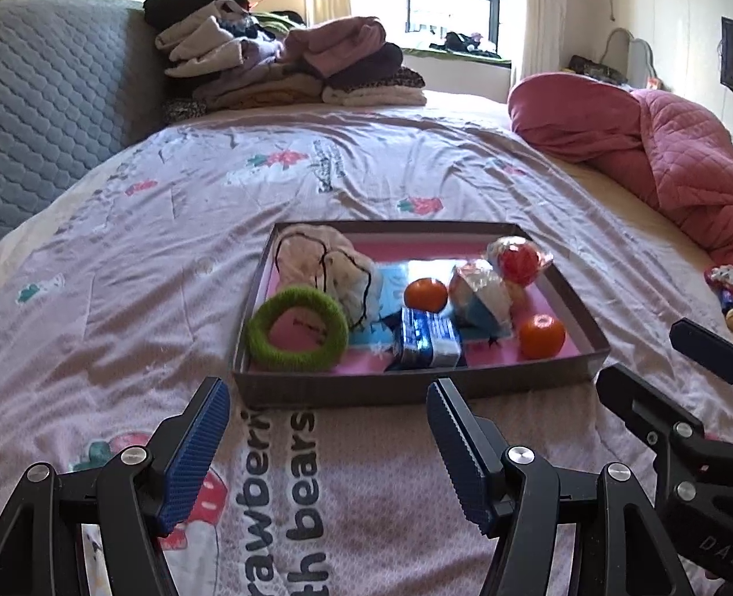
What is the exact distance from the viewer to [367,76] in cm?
109.3

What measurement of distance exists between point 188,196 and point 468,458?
1.832ft

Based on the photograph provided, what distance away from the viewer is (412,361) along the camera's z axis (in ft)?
0.802

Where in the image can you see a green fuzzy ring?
(296,328)

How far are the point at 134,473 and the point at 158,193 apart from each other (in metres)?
0.580

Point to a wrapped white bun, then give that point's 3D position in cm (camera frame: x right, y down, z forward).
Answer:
(480,292), at (9.3, -0.4, 28.1)

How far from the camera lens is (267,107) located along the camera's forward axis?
43.92 inches

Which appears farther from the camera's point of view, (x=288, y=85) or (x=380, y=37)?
(x=288, y=85)

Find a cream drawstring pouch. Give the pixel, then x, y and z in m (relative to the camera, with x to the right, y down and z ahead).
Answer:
(326, 263), at (-0.034, -0.029, 0.306)

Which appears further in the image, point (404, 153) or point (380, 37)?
point (380, 37)

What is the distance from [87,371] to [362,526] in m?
0.261

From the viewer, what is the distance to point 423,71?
244.3cm

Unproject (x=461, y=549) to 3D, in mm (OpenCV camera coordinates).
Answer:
(60, 146, 167)

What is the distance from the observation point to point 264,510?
181 millimetres

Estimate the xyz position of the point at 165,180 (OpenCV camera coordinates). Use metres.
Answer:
(-0.362, -0.214, 0.553)

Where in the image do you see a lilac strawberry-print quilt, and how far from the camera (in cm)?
(104, 310), 29.6 cm

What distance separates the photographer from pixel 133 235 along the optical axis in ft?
1.355

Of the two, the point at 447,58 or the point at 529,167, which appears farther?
the point at 447,58

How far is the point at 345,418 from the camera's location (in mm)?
239

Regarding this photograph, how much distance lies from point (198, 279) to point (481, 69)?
3026 millimetres

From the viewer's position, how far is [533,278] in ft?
1.083

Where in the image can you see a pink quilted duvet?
[686, 164]

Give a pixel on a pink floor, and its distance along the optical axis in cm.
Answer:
(363,362), 27.7 cm
